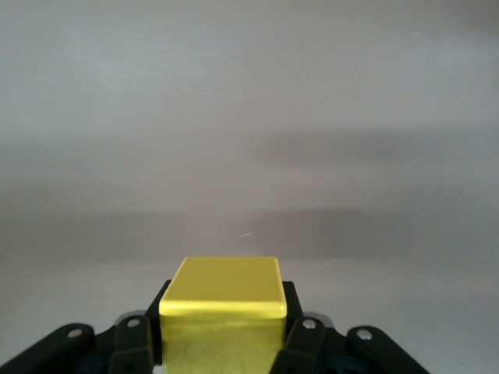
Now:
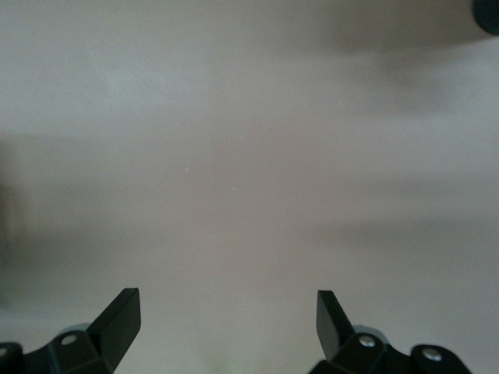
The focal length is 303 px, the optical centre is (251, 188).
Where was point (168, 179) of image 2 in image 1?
[208, 251]
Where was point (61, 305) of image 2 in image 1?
out of view
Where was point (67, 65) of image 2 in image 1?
[15, 46]
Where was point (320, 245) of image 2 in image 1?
[450, 347]
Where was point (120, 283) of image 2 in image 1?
out of view
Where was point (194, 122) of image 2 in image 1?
[261, 158]
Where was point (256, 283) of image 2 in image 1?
out of view
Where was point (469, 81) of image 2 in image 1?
out of view
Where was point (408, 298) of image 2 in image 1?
out of view
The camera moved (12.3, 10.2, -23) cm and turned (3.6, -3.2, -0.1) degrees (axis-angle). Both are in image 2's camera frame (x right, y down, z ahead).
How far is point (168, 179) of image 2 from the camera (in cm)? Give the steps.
Match in image 1: (208, 251)
Lens distortion: small
Corrected for the turn = (208, 251) rotated by (-3.6, 3.2, 0.1) degrees = (225, 271)
Shift in y = 271 - 179 = 92 px
Pixels from centre = 271 - 188 = 83 px
Depth = (focal length · move down - pixels from centre · move ahead) / shift = (303 · 10.2 - 83 · (-23)) / 92 = (3090.6 - (-1909)) / 92 = 4999.6 / 92 = 54.3 cm
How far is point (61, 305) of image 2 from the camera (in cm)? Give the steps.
Match in image 1: out of view, so can't triangulate
Depth ≈ 62.5 cm
